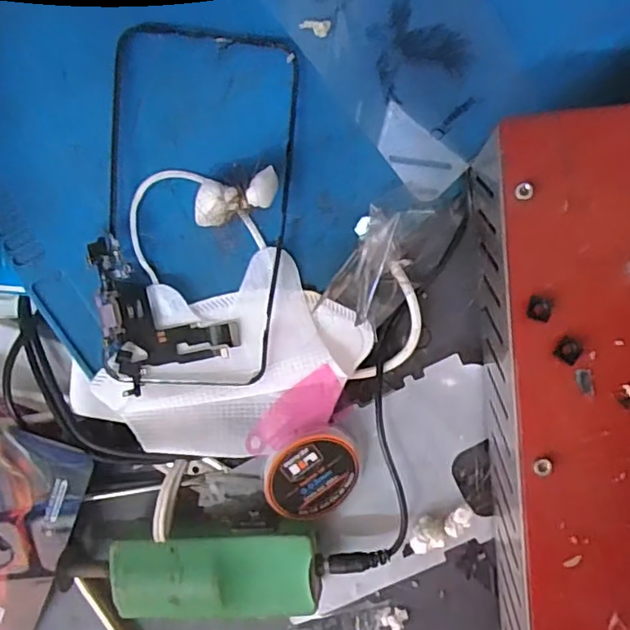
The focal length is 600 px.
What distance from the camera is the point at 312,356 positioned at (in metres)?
0.278

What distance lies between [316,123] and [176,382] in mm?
130

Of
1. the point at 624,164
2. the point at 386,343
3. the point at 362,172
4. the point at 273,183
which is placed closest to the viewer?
the point at 624,164

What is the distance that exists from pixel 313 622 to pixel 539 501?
0.151 meters

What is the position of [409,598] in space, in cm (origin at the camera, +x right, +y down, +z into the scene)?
(4.8, 14.4, 30.3)

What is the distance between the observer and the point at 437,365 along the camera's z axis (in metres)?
0.295

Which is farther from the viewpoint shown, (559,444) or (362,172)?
(362,172)

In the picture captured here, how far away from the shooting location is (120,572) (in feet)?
0.925

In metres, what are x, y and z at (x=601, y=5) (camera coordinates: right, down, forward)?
(0.124, -0.134, 0.257)

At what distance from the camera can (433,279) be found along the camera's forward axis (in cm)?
30.1

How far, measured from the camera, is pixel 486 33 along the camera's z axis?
0.262 meters

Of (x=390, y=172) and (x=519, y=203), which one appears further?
(x=390, y=172)

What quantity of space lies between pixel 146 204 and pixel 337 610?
221 mm

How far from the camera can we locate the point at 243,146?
25.4 cm

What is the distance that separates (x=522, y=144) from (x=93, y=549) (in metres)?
0.290

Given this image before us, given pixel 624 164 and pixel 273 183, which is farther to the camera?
pixel 273 183

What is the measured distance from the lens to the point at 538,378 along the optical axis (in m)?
0.219

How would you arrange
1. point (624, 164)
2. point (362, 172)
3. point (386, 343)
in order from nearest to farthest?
point (624, 164)
point (362, 172)
point (386, 343)

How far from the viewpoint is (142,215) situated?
0.842 feet

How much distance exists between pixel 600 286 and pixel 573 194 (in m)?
0.035

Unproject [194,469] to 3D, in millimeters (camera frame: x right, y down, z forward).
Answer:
(-63, 81, 312)

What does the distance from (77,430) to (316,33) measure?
7.94 inches

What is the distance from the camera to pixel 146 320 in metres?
0.262
